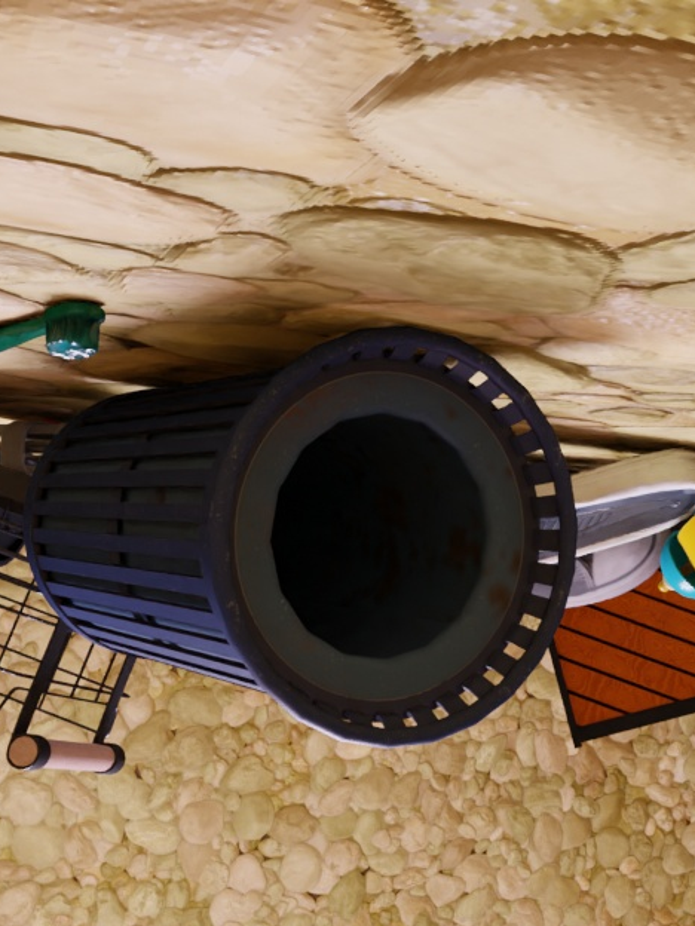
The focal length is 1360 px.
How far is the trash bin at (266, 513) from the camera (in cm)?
55.3
